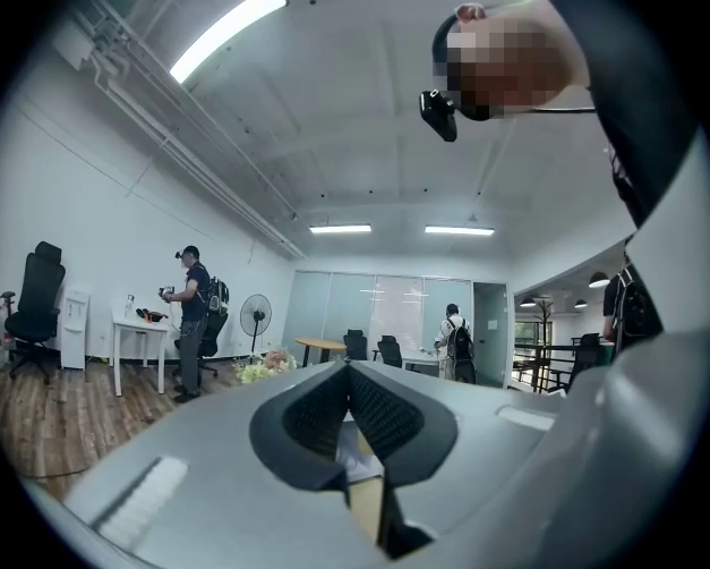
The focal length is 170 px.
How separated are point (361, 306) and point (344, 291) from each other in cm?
56.3

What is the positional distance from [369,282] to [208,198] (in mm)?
3726

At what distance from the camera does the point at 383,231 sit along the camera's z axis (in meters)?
4.38

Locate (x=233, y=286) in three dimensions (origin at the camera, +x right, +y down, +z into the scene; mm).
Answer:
(-2356, 41, 2909)

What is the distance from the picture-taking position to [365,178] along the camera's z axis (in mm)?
2981

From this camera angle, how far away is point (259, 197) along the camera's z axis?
127.54 inches

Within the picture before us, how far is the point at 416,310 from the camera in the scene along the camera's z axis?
370.7cm

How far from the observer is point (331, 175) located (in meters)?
2.97

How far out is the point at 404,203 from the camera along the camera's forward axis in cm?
325.4

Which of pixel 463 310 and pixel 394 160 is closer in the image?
pixel 394 160

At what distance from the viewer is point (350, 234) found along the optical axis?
4565 mm

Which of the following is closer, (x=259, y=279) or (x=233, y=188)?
(x=233, y=188)

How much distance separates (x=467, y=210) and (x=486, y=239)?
3.824 feet

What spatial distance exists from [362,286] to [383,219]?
67.47 inches

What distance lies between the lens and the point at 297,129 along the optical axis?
203.1 cm

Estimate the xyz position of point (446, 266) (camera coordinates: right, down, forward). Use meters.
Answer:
(2.211, -0.418, 3.828)

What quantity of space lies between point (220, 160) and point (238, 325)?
3209 millimetres

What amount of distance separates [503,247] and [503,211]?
3.451 ft

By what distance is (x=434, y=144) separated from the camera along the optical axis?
2.06 metres

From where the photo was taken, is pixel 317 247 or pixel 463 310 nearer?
pixel 463 310

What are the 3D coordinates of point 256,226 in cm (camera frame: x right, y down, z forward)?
(-192.9, -114.3, 296.7)
